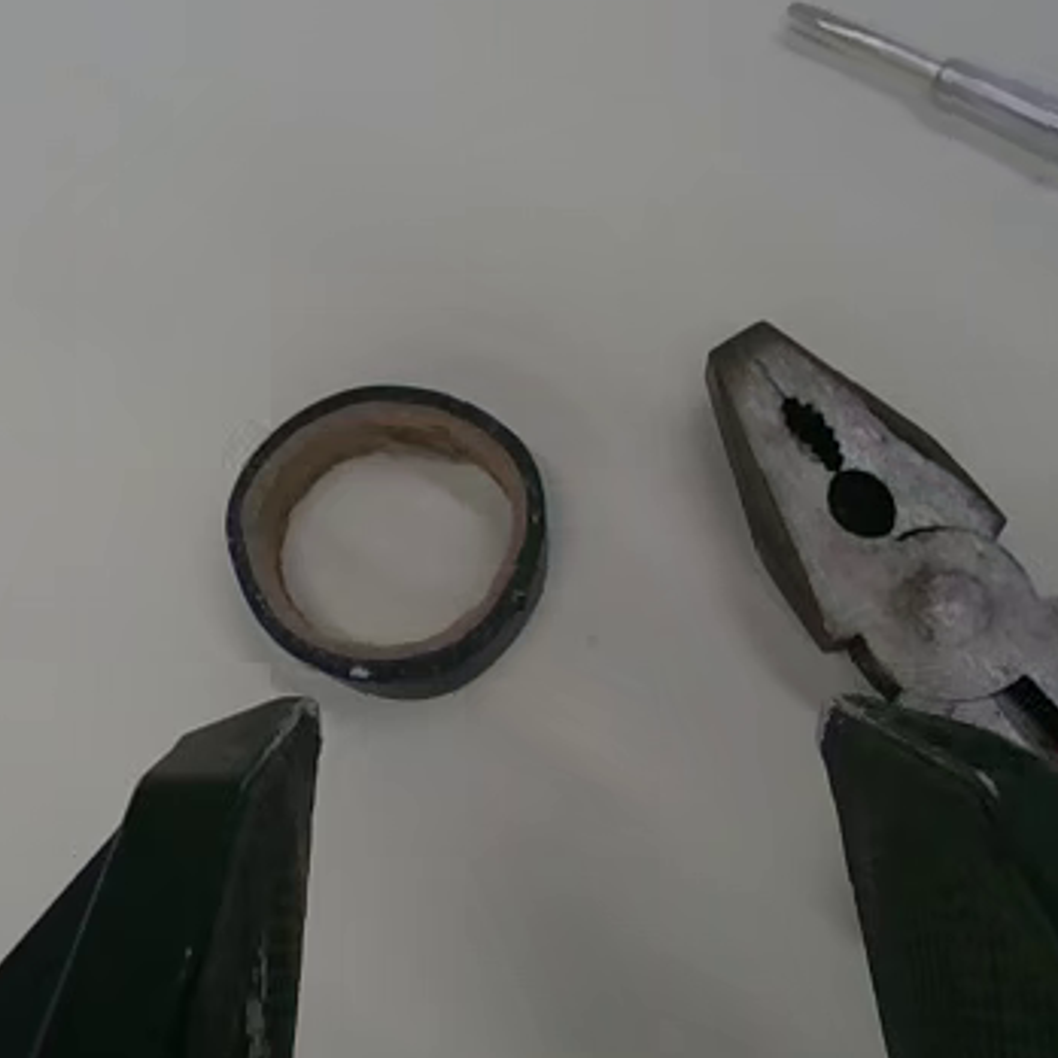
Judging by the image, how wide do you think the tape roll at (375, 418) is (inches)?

Close to 1.8 inches.

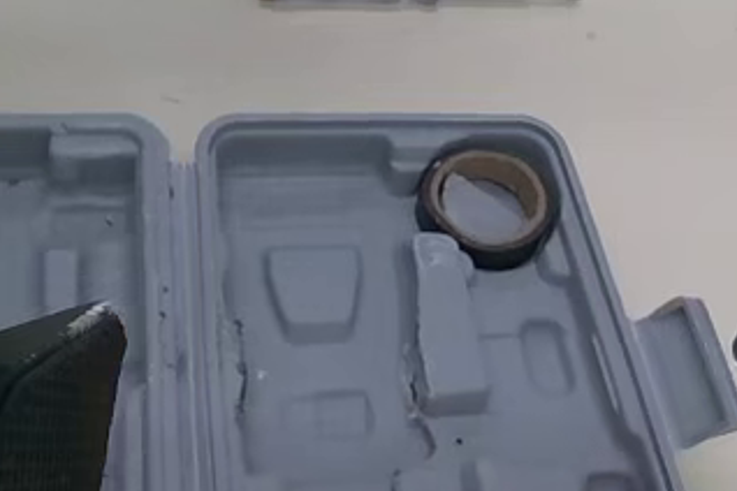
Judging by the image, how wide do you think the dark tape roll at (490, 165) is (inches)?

Close to 1.7 inches.

